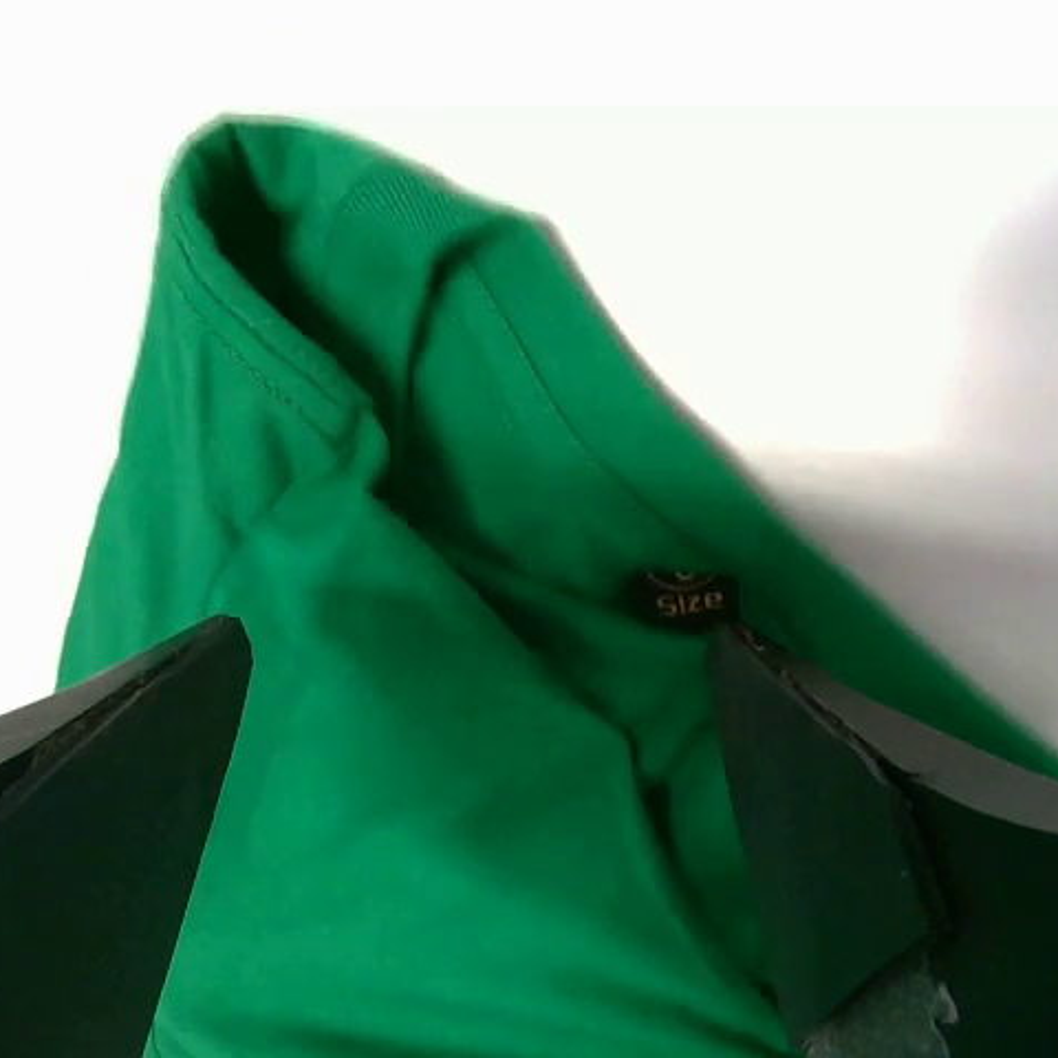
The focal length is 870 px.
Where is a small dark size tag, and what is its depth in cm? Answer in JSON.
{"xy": [682, 600], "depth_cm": 14.8}
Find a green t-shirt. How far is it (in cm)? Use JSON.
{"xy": [404, 457], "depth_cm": 16.1}
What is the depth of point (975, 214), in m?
0.115
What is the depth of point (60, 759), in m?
0.088
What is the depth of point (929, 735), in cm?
9.4
